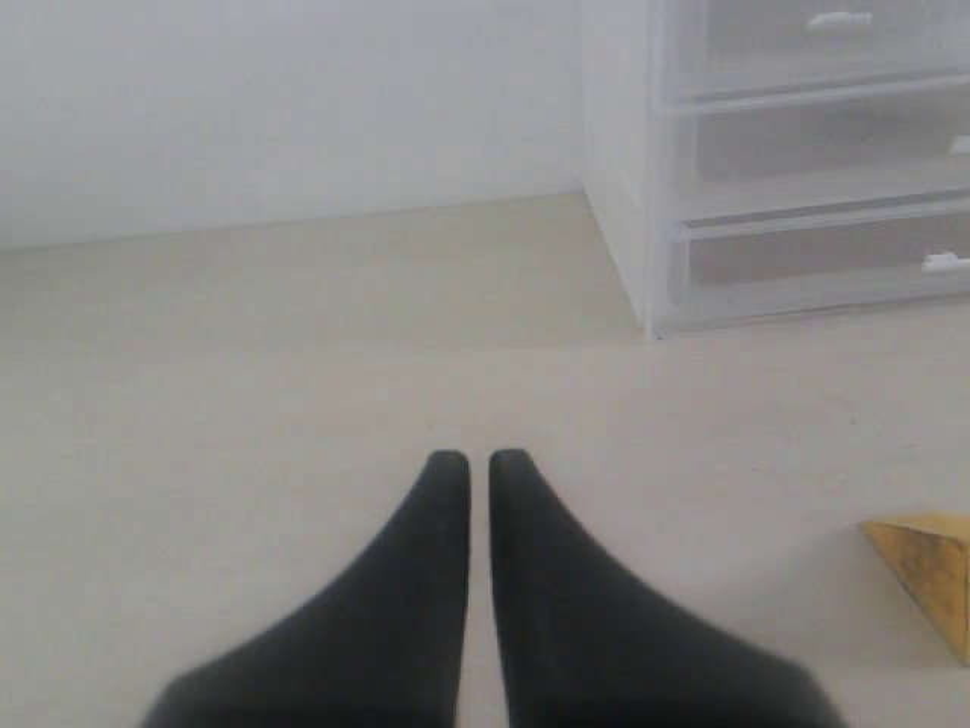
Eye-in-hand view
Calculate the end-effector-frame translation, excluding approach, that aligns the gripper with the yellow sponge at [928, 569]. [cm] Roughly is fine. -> Right by 17 cm, then down by 12 cm
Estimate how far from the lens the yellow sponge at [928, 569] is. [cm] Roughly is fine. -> 29 cm
